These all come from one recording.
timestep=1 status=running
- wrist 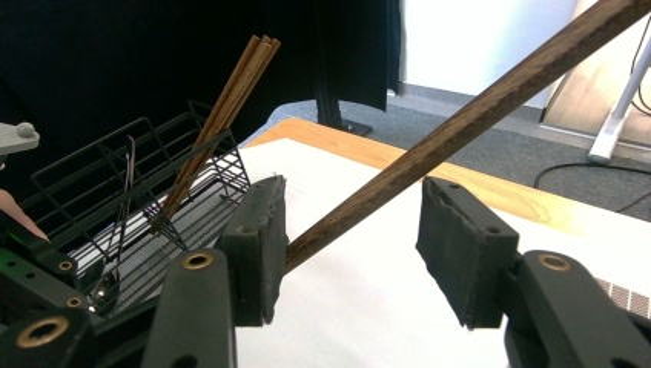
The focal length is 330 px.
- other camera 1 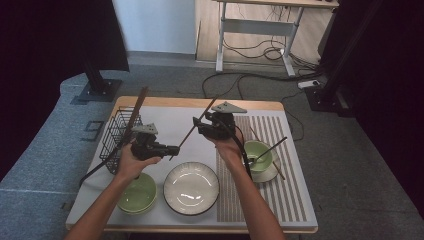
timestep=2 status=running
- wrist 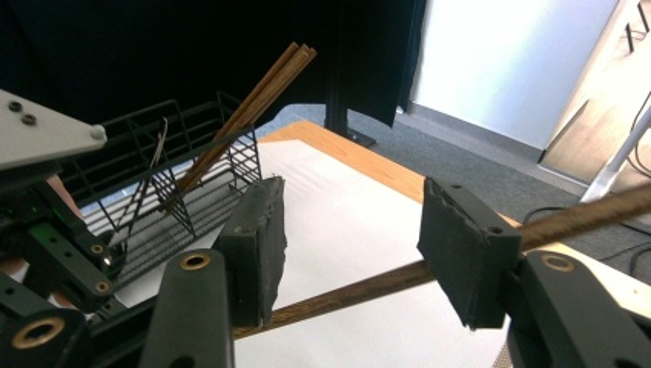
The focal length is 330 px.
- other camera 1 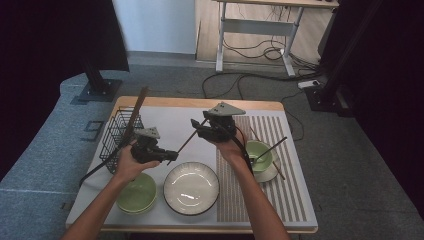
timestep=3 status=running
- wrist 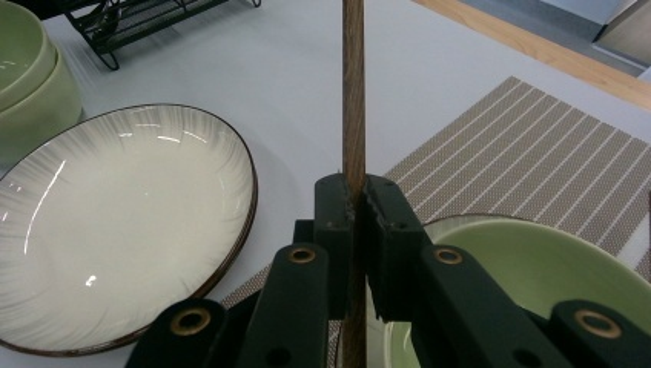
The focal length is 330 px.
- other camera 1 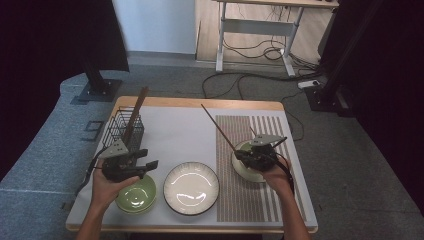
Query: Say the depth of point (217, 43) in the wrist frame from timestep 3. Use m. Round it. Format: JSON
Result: {"value_m": 0.4}
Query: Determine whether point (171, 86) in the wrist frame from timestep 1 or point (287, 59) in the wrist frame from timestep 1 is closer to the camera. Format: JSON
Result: {"value": "point (171, 86) in the wrist frame from timestep 1"}
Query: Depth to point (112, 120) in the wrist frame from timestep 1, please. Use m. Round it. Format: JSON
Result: {"value_m": 1.0}
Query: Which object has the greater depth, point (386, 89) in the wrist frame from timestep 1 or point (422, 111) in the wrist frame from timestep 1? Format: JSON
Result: {"value": "point (422, 111) in the wrist frame from timestep 1"}
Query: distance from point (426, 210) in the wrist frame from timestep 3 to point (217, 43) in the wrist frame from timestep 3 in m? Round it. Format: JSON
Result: {"value_m": 0.3}
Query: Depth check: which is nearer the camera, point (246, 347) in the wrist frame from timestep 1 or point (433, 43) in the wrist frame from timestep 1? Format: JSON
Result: {"value": "point (246, 347) in the wrist frame from timestep 1"}
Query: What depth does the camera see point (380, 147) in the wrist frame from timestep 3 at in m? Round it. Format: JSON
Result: {"value_m": 0.3}
